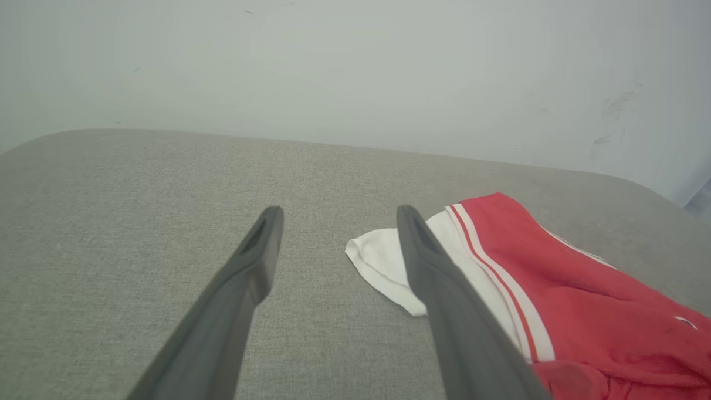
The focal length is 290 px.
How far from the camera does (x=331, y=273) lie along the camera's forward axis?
23.8 cm

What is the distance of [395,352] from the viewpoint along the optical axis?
197 mm

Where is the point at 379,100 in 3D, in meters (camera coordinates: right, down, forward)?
(0.049, -0.210, 0.599)

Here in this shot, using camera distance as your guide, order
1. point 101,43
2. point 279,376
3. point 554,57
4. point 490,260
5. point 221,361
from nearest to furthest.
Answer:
1. point 221,361
2. point 279,376
3. point 490,260
4. point 101,43
5. point 554,57

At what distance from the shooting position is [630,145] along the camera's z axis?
739 millimetres

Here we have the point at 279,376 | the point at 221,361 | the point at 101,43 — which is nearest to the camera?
the point at 221,361

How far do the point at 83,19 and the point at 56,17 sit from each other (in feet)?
0.159

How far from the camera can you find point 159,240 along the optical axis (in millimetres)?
238

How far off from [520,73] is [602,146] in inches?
13.60

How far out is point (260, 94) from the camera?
566 mm

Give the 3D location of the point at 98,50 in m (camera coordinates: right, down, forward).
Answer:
(-0.467, -0.272, 0.486)

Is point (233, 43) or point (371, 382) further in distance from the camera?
point (233, 43)

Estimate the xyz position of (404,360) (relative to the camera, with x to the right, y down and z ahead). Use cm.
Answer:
(3.3, 10.8, 19.5)

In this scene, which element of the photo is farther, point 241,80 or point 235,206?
point 241,80

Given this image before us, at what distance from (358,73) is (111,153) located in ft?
1.400

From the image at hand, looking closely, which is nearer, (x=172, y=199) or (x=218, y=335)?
(x=218, y=335)

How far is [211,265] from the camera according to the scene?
227 millimetres

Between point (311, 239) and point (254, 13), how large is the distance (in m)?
0.447

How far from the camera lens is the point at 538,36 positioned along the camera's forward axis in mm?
560

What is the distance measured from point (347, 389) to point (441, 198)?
0.244 meters

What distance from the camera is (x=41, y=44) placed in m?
0.466

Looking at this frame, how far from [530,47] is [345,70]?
0.381 metres

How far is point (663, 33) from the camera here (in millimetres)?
579
